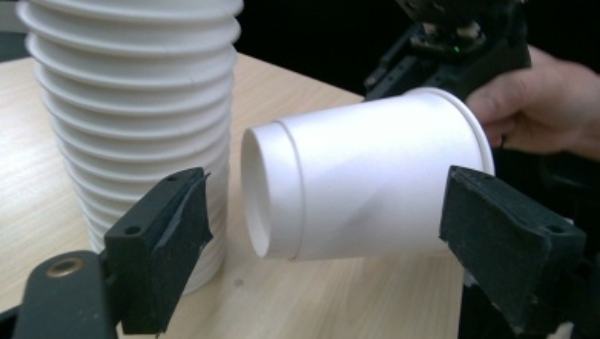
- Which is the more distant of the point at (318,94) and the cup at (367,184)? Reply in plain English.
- Of the two, the point at (318,94) and the cup at (367,184), the farther is the point at (318,94).
